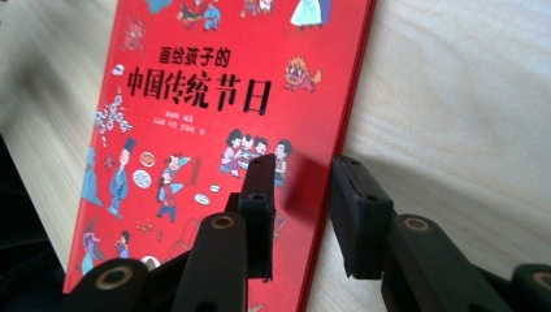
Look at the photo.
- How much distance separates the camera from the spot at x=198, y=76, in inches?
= 5.6
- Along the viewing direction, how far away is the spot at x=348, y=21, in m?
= 0.095
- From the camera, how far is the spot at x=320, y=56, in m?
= 0.099
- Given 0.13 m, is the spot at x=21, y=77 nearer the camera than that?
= no
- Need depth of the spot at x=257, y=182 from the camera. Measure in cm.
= 7.9
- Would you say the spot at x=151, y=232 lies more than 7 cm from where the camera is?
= yes
